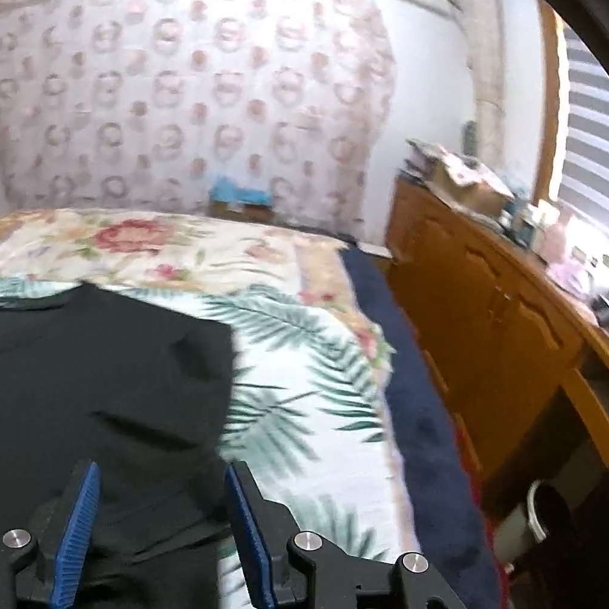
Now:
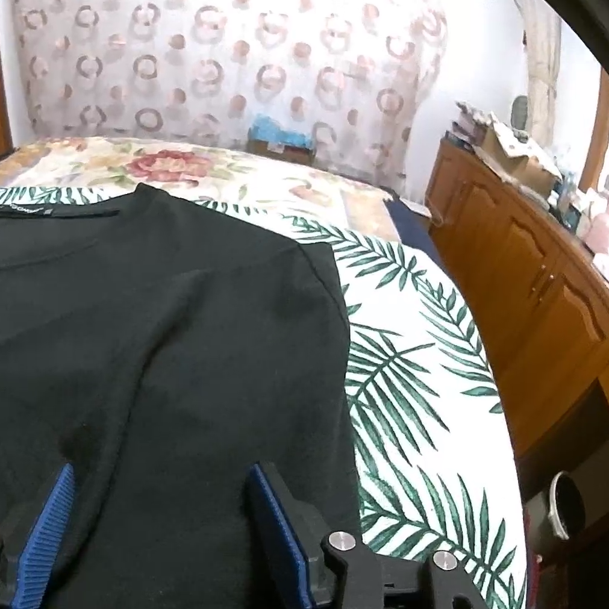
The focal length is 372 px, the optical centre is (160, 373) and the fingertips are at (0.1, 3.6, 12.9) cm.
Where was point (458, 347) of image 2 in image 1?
[340, 391]
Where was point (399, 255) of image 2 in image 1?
[302, 317]
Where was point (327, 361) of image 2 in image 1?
[220, 416]
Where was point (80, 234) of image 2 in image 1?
[37, 323]
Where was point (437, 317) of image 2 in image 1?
[324, 368]
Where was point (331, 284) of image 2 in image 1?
[218, 359]
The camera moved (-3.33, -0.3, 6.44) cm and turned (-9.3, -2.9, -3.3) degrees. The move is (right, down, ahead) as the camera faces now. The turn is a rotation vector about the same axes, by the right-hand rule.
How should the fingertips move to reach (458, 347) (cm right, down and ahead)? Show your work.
In image 1: (340, 391)
Lens distortion: too large to triangulate
Depth ~ 15.9 cm
Right of the camera ~ 16.8 cm
Down from the camera ~ -1.4 cm
Offset = (right, down, depth) - fingertips = (16.8, -1.4, 15.9) - (0.1, 3.6, 12.9) = (16.7, -5.0, 3.0) cm
Between the fingers? no
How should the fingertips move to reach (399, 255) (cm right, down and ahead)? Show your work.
In image 1: (302, 317)
Lens distortion: too large to triangulate
Depth ~ 21.6 cm
Right of the camera ~ 17.1 cm
Down from the camera ~ -8.4 cm
Offset = (right, down, depth) - fingertips = (17.1, -8.4, 21.6) - (0.1, 3.6, 12.9) = (17.0, -12.0, 8.7) cm
Between the fingers? no
